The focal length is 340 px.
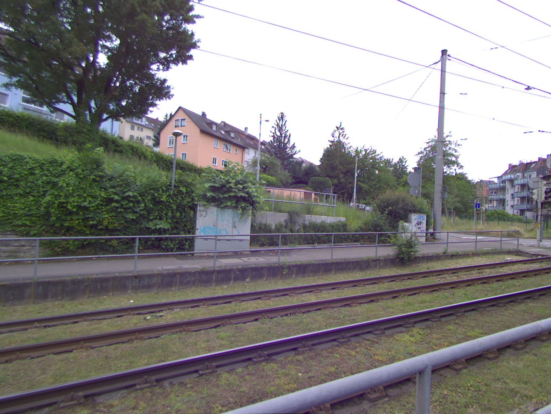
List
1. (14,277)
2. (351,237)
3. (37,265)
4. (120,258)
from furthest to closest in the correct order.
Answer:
(351,237), (120,258), (37,265), (14,277)

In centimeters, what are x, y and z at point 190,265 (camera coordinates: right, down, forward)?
(-236, 157, 960)

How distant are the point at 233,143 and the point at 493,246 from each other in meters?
49.5

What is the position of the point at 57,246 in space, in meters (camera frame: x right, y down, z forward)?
(-6.31, 1.11, 10.10)

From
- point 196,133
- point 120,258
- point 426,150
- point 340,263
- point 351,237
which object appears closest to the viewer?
point 120,258

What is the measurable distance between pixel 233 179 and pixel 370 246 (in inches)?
258

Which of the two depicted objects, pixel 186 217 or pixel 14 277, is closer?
pixel 14 277

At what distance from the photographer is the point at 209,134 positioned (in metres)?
54.7

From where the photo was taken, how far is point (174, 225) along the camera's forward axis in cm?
1154

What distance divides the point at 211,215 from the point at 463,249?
10781 millimetres

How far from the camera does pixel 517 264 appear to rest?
12413 millimetres

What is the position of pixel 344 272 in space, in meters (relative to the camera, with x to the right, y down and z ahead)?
(2.28, 2.05, 11.00)

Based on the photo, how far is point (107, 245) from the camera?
423 inches

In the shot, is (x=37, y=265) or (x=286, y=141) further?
(x=286, y=141)

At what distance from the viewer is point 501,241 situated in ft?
60.5

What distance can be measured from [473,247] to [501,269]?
387 centimetres

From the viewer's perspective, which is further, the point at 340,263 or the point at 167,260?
the point at 340,263

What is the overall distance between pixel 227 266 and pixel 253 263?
32.0 inches

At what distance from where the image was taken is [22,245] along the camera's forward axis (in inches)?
387

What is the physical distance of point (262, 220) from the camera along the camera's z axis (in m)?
14.0

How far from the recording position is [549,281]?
975 centimetres

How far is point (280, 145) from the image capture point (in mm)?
64069

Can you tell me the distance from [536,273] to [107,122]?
42.0 metres
